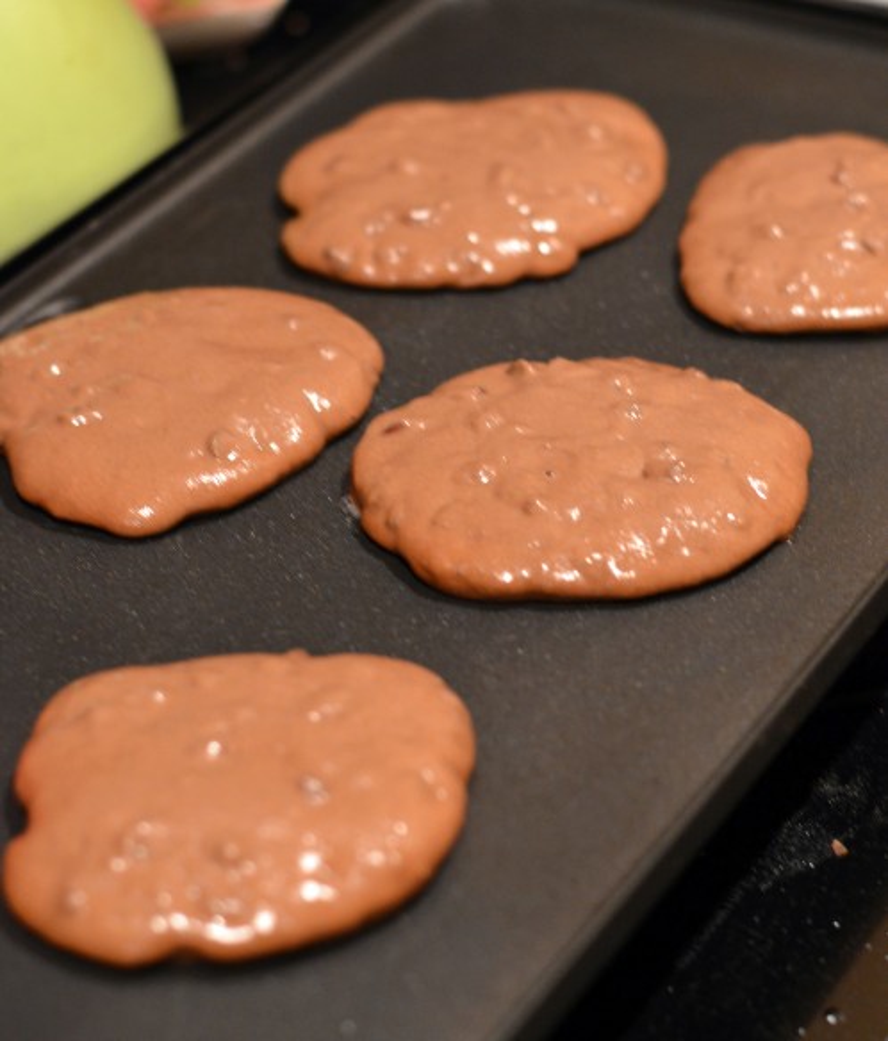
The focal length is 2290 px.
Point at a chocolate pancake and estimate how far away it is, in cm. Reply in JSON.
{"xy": [580, 480], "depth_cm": 50.7}
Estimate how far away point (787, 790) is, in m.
0.507
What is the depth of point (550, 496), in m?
0.504
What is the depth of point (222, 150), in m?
0.635
